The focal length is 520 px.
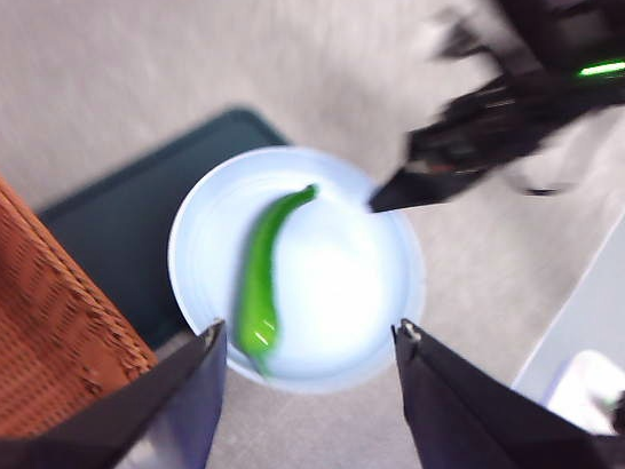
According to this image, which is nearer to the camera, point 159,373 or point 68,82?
point 159,373

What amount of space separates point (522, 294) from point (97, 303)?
425 millimetres

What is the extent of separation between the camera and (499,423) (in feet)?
0.268

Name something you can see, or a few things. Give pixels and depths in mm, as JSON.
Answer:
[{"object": "plate", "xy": [338, 289], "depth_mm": 471}]

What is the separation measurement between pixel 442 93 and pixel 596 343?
1.183 ft

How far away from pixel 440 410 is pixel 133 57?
0.592 m

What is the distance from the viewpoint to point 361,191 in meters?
0.489

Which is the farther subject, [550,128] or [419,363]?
[550,128]

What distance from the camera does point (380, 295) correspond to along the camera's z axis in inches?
19.03

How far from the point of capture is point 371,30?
723 mm

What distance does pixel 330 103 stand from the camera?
2.078 feet

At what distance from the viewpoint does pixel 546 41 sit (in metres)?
0.290

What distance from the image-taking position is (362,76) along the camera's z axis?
26.48 inches

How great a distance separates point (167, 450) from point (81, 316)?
332mm

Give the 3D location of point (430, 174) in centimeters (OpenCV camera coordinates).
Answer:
(8.5, -4.3, 37.1)

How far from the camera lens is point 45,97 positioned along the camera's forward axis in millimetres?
530

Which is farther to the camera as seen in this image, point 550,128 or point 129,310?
point 129,310

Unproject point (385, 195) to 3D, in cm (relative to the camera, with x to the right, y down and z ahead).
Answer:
(5.5, -3.0, 39.2)
